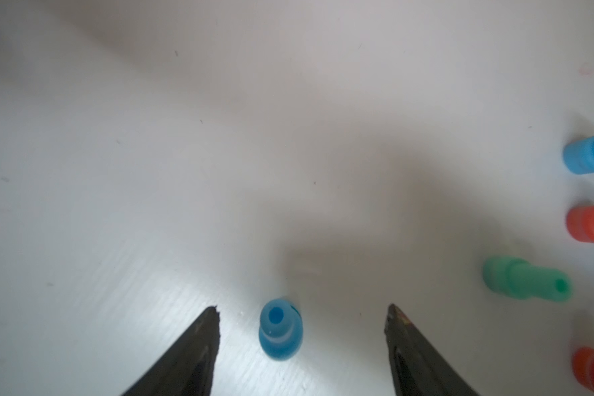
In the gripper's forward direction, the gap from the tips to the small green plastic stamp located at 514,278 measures 4.8 centimeters.
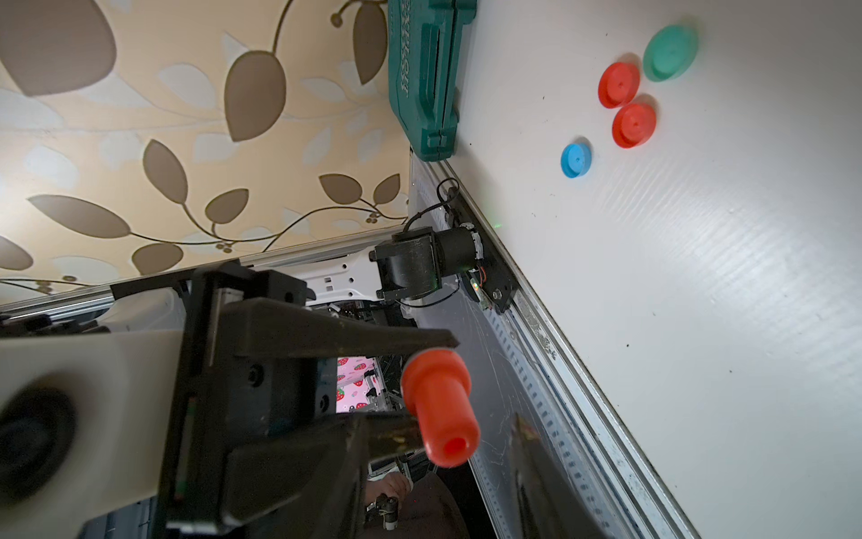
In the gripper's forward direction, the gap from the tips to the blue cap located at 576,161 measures 18.9 centimeters.
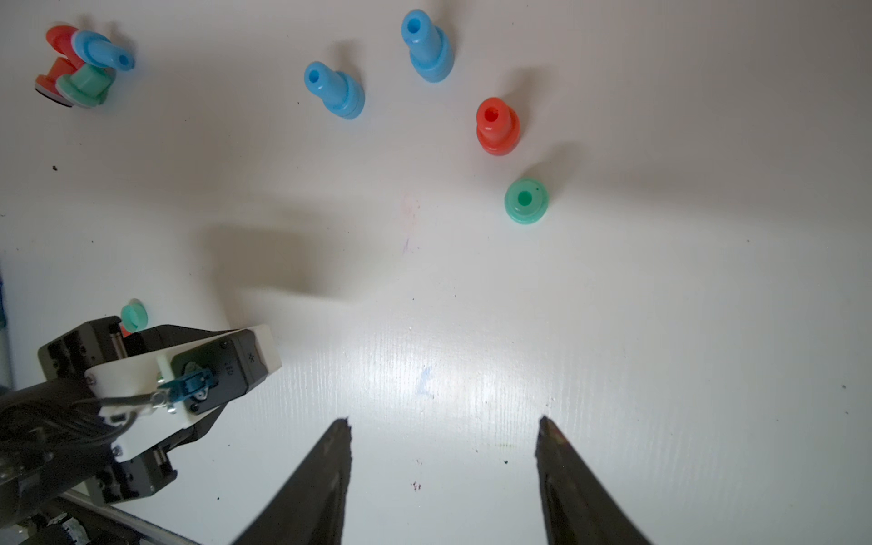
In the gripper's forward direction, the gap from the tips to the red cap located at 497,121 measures 11.6 centimeters.
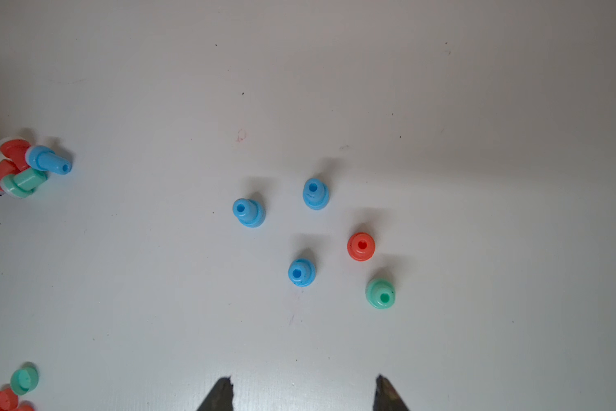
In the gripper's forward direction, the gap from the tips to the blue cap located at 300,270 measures 15.1 centimeters.
